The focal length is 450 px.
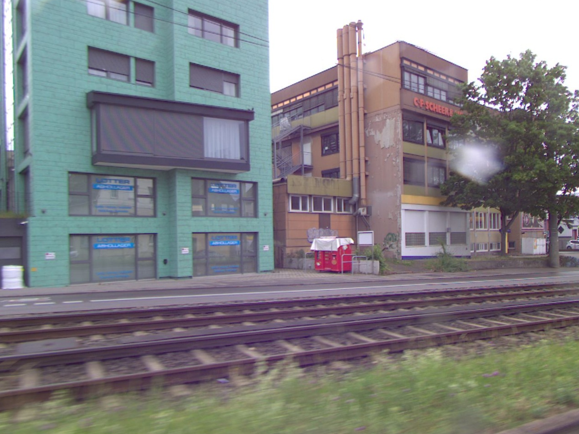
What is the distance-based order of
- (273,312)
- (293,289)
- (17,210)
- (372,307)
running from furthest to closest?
1. (17,210)
2. (293,289)
3. (372,307)
4. (273,312)

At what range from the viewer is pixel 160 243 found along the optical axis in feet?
81.1

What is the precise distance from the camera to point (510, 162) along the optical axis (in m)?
31.6

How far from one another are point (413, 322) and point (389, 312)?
0.82 meters

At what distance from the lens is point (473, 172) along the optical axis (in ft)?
103

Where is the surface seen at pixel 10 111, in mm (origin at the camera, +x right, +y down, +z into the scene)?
(-15223, -5513, 25042)

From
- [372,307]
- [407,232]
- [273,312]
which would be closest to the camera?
[273,312]

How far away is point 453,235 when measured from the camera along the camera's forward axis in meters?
38.3

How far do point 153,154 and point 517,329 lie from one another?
64.6 feet

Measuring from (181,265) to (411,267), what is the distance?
13.4 m

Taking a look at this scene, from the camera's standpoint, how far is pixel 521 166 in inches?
1182

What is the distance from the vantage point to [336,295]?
37.7 ft

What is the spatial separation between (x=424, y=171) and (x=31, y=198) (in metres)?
27.0

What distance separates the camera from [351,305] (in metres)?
9.83

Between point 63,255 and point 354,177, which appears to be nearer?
point 63,255

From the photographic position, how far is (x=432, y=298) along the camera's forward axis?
11173 millimetres

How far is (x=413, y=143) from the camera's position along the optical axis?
34764mm

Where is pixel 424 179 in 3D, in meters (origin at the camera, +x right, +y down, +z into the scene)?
(10.72, -2.89, 35.54)

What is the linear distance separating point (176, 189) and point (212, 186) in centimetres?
238

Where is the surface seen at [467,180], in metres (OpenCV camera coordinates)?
(12.54, -2.48, 31.41)

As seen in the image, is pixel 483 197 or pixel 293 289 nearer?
pixel 293 289

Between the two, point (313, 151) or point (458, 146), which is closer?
point (458, 146)

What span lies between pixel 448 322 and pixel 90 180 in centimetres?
1999
